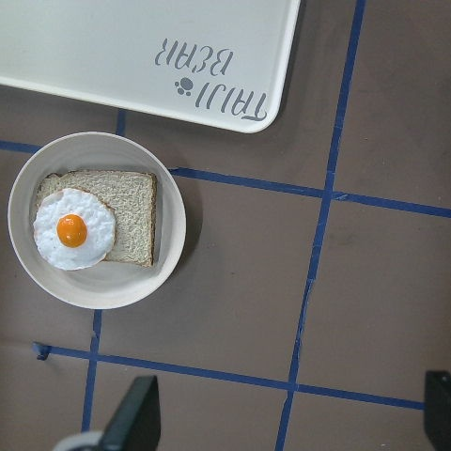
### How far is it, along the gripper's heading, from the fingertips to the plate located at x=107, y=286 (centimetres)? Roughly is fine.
Close to 35 cm.

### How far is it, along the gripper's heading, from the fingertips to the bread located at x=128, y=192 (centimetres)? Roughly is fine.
Close to 34 cm.

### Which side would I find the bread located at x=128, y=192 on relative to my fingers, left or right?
Going by the photo, left.

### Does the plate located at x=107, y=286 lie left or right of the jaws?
The plate located at x=107, y=286? left.

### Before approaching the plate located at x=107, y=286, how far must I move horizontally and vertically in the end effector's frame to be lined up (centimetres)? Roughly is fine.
Move 19 cm left and 5 cm down.

